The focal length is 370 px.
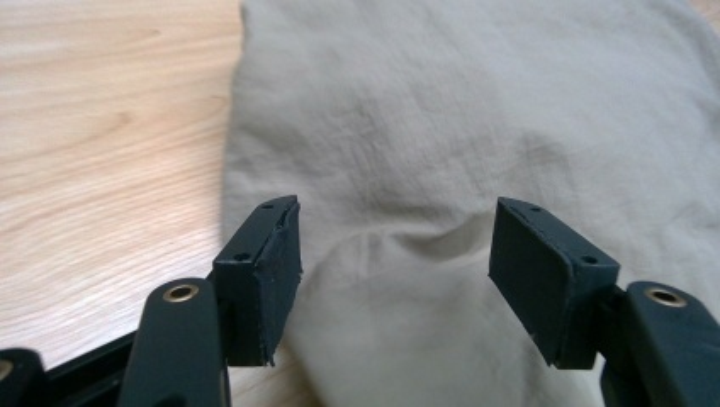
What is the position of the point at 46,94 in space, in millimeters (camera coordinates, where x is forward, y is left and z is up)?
(160, 138, 48)

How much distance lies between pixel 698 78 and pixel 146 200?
0.865ft

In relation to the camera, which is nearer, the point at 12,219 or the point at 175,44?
the point at 12,219

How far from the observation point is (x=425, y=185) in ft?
0.388

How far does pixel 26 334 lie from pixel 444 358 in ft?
0.394

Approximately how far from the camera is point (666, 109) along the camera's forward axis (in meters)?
0.159

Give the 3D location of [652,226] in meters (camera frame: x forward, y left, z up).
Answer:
(0.134, -0.107, -0.008)

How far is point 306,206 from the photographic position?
0.125 m

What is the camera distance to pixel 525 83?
0.131m

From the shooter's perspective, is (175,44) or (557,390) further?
(175,44)

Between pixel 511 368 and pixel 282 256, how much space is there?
0.203 feet

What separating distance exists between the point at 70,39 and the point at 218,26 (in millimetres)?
72

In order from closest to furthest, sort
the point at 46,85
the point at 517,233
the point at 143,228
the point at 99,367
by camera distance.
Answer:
the point at 99,367 → the point at 517,233 → the point at 143,228 → the point at 46,85

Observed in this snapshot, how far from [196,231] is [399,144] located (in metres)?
0.081

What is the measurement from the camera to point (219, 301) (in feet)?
0.227

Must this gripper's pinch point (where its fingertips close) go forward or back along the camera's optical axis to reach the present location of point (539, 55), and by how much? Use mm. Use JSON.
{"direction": "forward", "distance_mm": 29}

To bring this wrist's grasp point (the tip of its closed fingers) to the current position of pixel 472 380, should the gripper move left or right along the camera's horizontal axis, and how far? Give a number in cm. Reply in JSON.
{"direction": "right", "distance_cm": 1.7}

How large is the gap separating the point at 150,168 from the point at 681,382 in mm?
165

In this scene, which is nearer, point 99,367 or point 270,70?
point 99,367

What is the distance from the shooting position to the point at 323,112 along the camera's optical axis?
12.2 cm

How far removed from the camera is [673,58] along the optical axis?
0.185m

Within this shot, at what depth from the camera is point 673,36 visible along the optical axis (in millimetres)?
198

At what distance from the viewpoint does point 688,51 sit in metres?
0.196

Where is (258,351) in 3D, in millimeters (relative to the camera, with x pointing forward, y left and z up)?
(72, 20, -29)

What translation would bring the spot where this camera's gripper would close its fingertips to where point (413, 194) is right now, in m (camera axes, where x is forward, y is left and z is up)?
(0.005, -0.007, 0.011)

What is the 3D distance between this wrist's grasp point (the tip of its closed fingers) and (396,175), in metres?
0.018

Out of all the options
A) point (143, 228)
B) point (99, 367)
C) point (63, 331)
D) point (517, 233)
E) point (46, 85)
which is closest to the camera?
point (99, 367)
